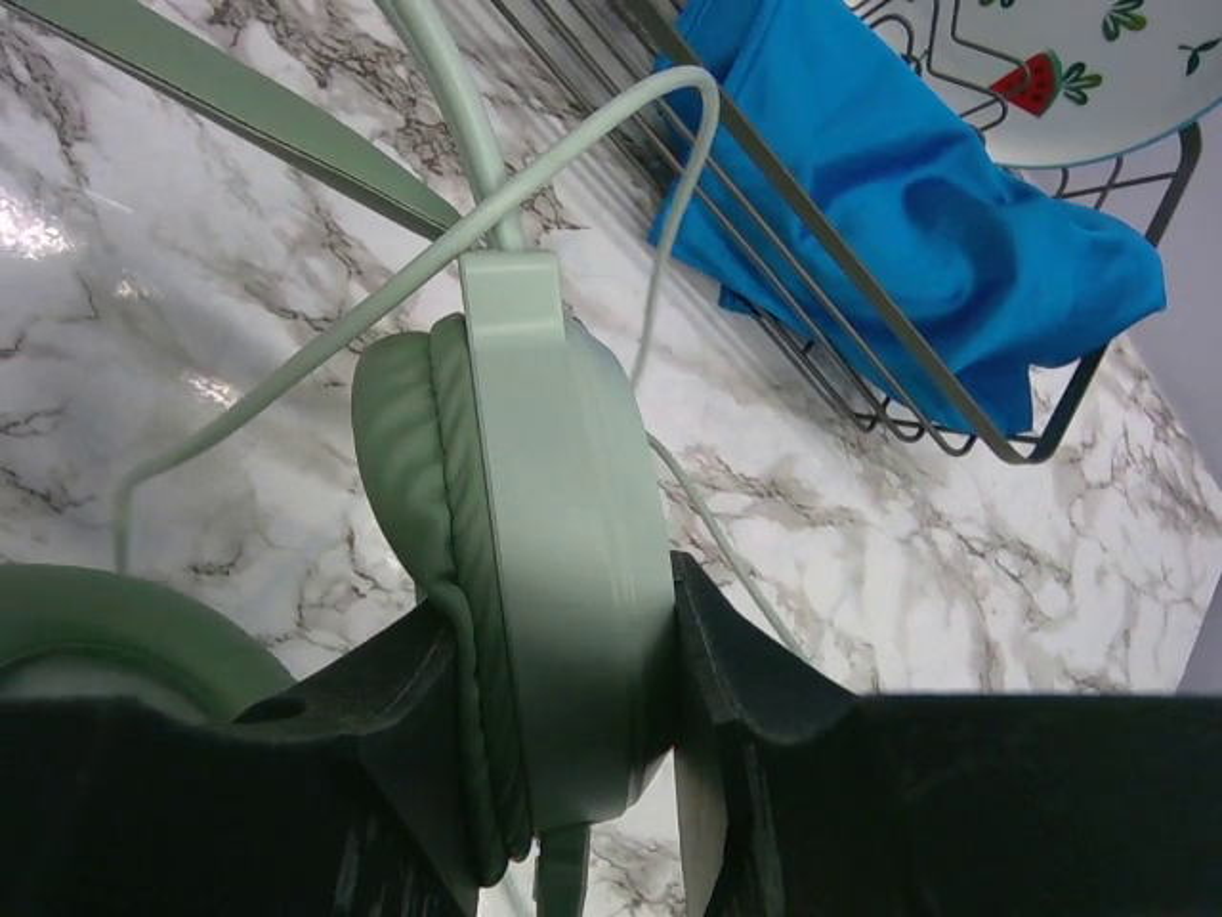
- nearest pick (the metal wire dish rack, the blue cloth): The blue cloth.
